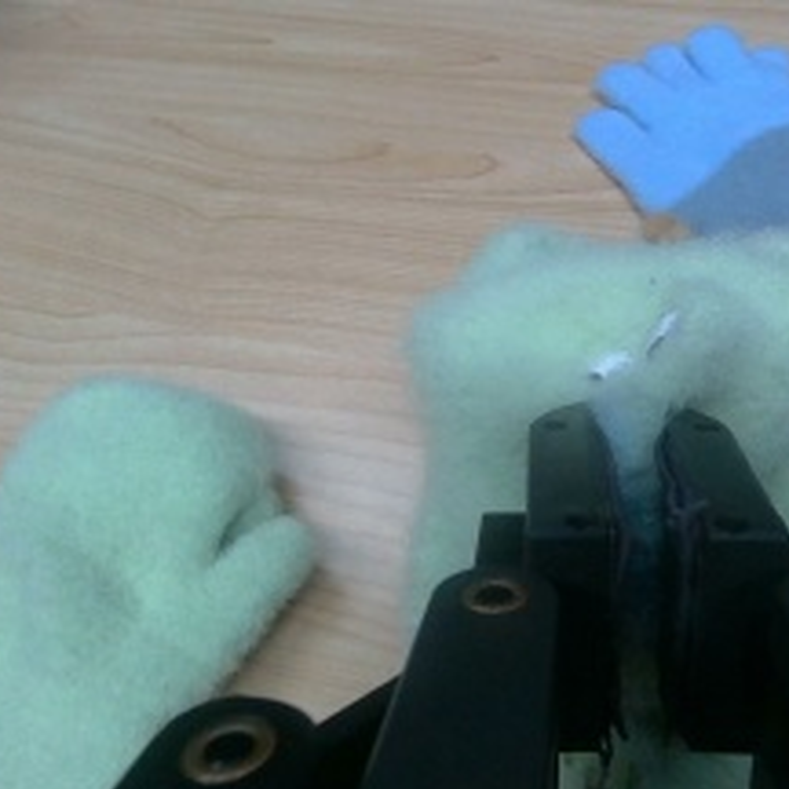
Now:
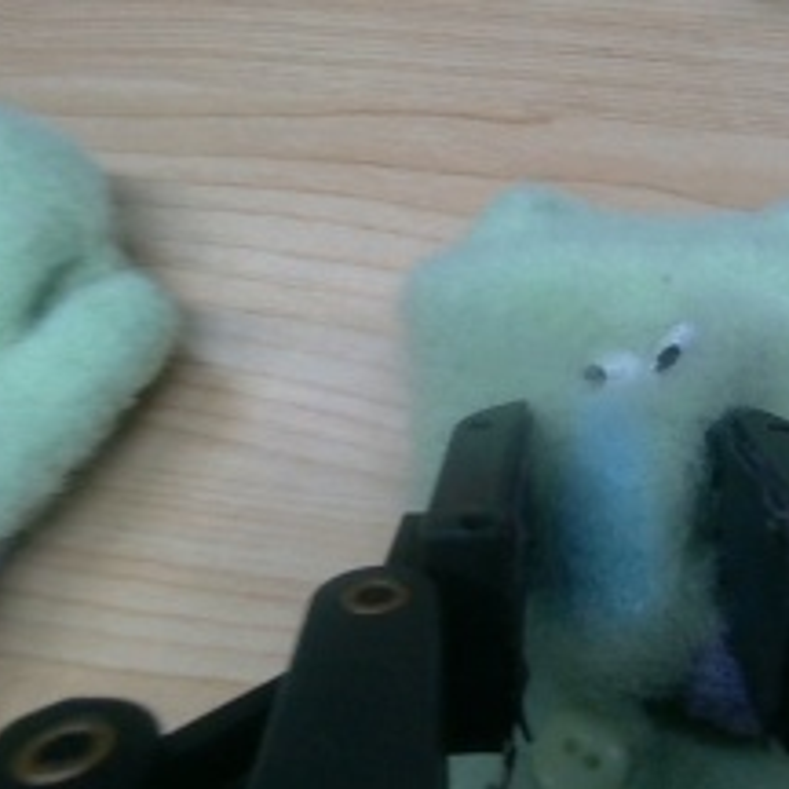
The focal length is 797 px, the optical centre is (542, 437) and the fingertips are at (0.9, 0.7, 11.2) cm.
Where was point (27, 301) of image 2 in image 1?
[220, 534]
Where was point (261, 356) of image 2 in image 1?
[367, 568]
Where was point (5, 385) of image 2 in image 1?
[207, 594]
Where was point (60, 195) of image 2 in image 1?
[244, 459]
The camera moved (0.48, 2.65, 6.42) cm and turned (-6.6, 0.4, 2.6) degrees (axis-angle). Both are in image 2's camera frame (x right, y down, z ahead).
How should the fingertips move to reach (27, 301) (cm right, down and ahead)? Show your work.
Match in image 1: (220, 534)
Lens distortion: small
With the camera's turn undone = (220, 534) rotated by (6.6, -0.4, -2.6) degrees = (219, 456)
Disparity in x = 219 − 27 = 192 px
Pixels from centre = 219 − 542 = -323 px
Depth = (focal length × move right − pixels from centre × move ahead) ÷ disparity = (797 × 0.48 − (-323) × 6.42) ÷ 192 = (382.56 − (-2073.66)) ÷ 192 = 2456.22 ÷ 192 = 12.8 cm
Right of the camera = (x − centre x) × depth ÷ focal length = (27 − 542) × 12.8 ÷ 797 = -8.3 cm
Down from the camera = (y − centre y) × depth ÷ focal length = (301 − 437) × 12.8 ÷ 797 = -2.2 cm
Offset = (right, down, depth) − fingertips = (-8.3, -2.2, 12.8) − (0.9, 0.7, 11.2) = (-9.2, -2.9, 1.6) cm
Between the fingers? no
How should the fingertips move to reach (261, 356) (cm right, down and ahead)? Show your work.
Match in image 1: (367, 568)
Lens distortion: small
With the camera's turn undone = (367, 568) rotated by (6.6, -0.4, -2.6) degrees = (367, 483)
Disparity in y = 483 − 356 = 127 px
Pixels from centre = 483 − 437 = 46 px
Depth = (focal length × move down − pixels from centre × move ahead) ÷ disparity = (797 × 2.65 − 46 × 6.42) ÷ 127 = (2112.05 − 295.32) ÷ 127 = 1816.73 ÷ 127 = 14.3 cm
Right of the camera = (x − centre x) × depth ÷ focal length = (261 − 542) × 14.3 ÷ 797 = -5.0 cm
Down from the camera = (y − centre y) × depth ÷ focal length = (356 − 437) × 14.3 ÷ 797 = -1.5 cm
Offset = (right, down, depth) − fingertips = (-5.0, -1.5, 14.3) − (0.9, 0.7, 11.2) = (-5.9, -2.2, 3.1) cm
Between the fingers? no
